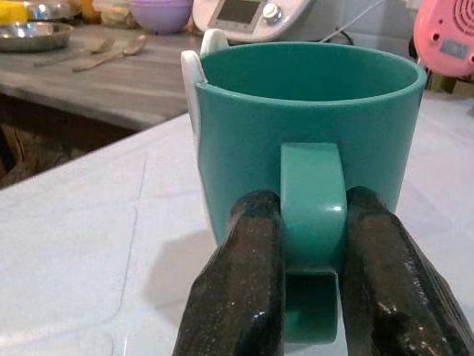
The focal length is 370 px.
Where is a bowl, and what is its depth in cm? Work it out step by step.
Location: (163, 11)
Endpoints: (131, 12), (190, 12)
Apparent span = 190 - 131 = 59 px
Physical span ~ 13.1 cm
Distance from the camera = focal length * physical span / apparent span = 370 * 13.1 / 59 = 82.2 cm
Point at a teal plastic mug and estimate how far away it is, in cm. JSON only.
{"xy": [304, 121], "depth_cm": 9.5}
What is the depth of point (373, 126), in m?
0.102
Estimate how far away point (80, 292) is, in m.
0.191
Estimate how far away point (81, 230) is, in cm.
23.5
